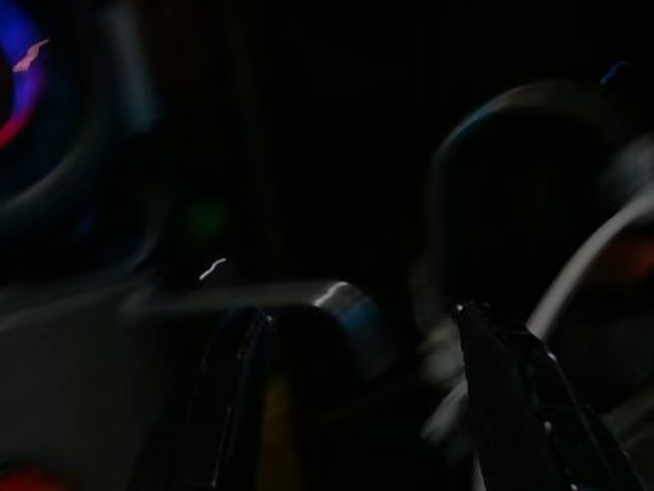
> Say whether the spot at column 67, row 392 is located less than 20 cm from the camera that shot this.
no
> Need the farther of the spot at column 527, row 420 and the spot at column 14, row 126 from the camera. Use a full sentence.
Given the spot at column 527, row 420 and the spot at column 14, row 126, the farther one from the lens is the spot at column 14, row 126.
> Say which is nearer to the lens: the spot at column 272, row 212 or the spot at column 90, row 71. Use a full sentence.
Of the spot at column 90, row 71 and the spot at column 272, row 212, the one nearer the lens is the spot at column 90, row 71.
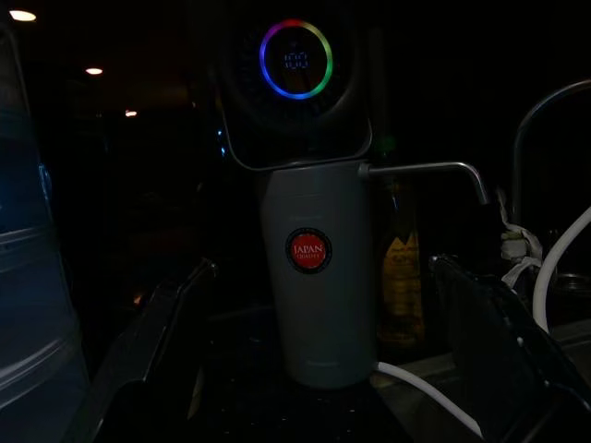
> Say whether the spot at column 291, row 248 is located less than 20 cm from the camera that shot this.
no
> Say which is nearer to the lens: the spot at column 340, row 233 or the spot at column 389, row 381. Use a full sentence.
Of the spot at column 389, row 381 and the spot at column 340, row 233, the one nearer the lens is the spot at column 340, row 233.
